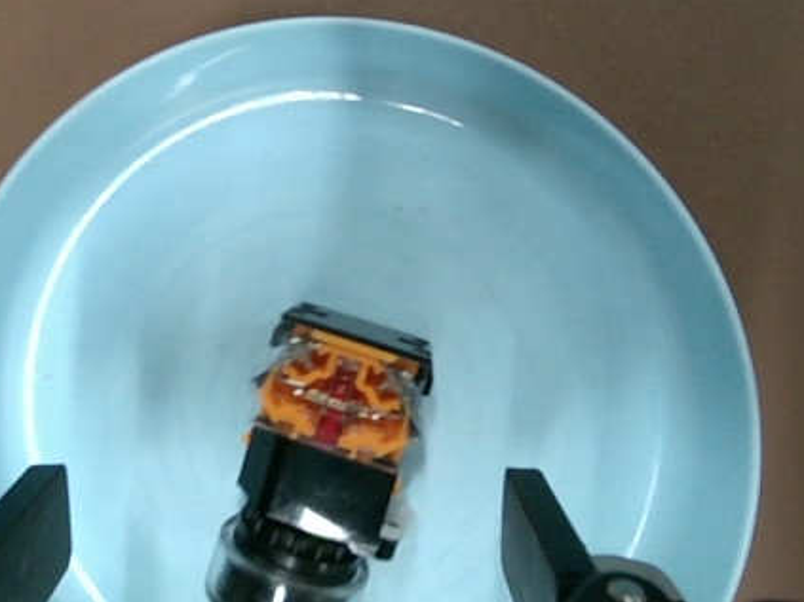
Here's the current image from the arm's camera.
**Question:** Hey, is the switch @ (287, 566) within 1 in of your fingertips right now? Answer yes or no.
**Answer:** yes

